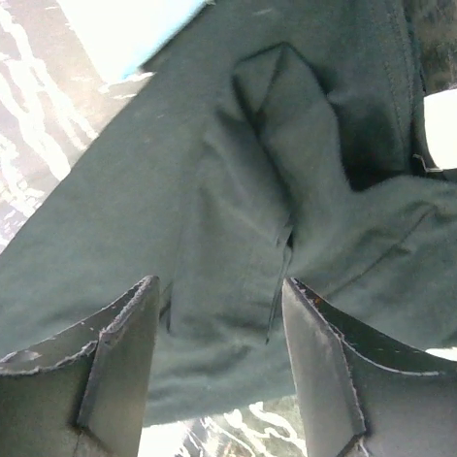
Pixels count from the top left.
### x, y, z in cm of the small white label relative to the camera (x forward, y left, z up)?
15.4, -9.0, 5.4

